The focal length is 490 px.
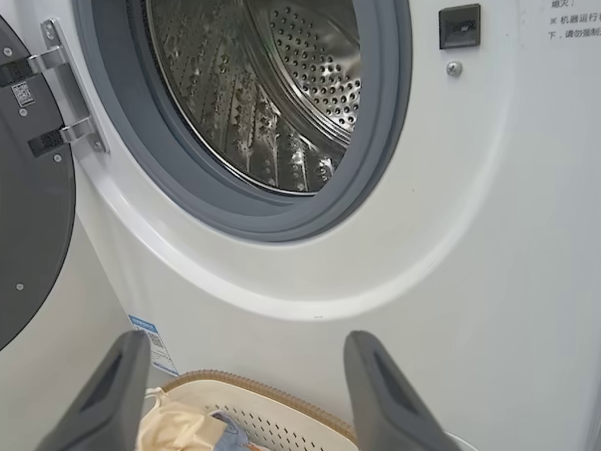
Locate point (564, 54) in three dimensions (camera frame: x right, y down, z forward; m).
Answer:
(0.119, -0.077, 0.246)

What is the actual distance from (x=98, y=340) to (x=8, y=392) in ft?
0.564

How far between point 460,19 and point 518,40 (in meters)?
0.036

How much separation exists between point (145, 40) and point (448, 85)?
327mm

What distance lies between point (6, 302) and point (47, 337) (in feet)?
1.442

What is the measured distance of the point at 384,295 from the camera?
388 millimetres

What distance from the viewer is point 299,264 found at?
0.451 metres

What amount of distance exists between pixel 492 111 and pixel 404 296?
5.65 inches

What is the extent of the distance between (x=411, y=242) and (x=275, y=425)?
26.8 cm

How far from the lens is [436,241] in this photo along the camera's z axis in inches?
13.68

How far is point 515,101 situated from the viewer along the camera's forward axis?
27.0 centimetres

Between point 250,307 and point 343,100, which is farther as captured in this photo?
point 343,100

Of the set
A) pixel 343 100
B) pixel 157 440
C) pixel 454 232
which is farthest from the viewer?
pixel 343 100

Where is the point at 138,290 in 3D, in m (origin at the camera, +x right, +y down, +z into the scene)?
(-0.212, 0.085, 0.621)

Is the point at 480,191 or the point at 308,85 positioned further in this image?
the point at 308,85

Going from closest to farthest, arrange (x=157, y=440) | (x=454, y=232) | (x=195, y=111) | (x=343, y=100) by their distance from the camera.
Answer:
1. (x=454, y=232)
2. (x=157, y=440)
3. (x=195, y=111)
4. (x=343, y=100)

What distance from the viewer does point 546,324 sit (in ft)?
1.055

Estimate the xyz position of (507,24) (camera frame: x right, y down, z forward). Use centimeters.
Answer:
(10.1, -9.9, 26.5)

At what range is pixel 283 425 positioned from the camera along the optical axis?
502 millimetres

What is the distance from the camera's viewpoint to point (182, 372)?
682 millimetres

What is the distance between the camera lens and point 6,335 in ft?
1.629

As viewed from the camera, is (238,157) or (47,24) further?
(238,157)

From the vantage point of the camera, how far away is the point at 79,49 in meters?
0.464
